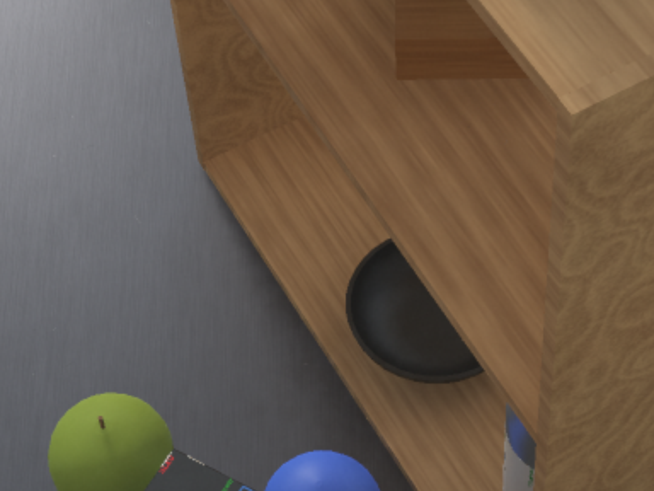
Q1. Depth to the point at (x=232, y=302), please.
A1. It's roughly 1.198 m from the lens.

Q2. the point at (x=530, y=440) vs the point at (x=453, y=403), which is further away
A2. The point at (x=453, y=403) is the more distant one.

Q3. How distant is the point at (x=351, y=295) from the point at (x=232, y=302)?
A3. Roughly 0.083 m in a straight line.

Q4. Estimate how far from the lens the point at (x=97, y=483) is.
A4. Roughly 1.074 m from the viewpoint.

